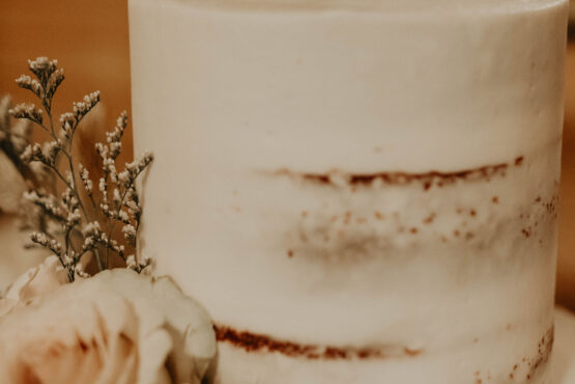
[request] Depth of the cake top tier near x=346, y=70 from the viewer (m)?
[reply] 0.476 m
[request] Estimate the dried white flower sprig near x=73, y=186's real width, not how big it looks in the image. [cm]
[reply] 4.8 cm
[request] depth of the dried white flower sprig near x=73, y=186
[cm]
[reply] 52.9 cm
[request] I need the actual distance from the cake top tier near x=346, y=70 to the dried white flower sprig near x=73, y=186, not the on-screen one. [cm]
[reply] 12.1 cm
